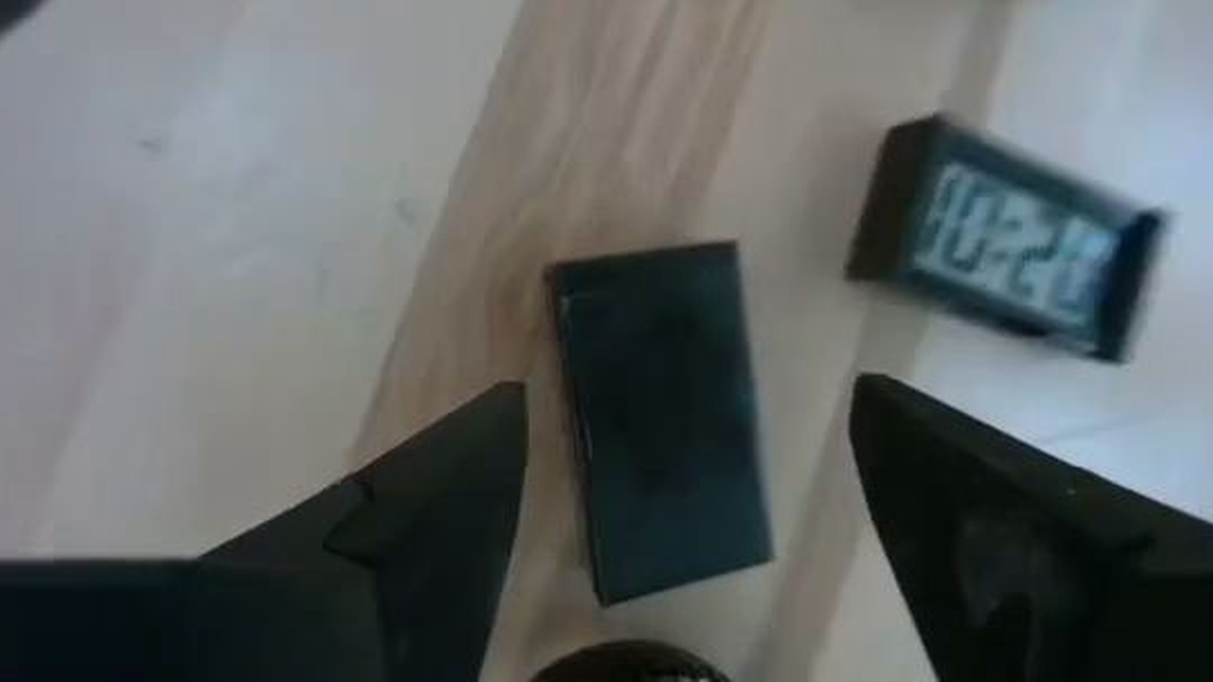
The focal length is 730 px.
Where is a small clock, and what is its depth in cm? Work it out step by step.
Position in the image: (1010, 243)
Opposite edges: (870, 188), (1143, 282)
Span in pixels = sqrt((1143 - 870)^2 + (282 - 188)^2) = 289 px
Physical span ≈ 6.4 cm
Depth = focal length * physical span / span in pixels = 730 * 6.4 / 289 = 16.2 cm
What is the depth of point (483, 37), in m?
0.136
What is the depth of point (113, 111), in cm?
12.2
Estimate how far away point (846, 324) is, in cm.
15.8
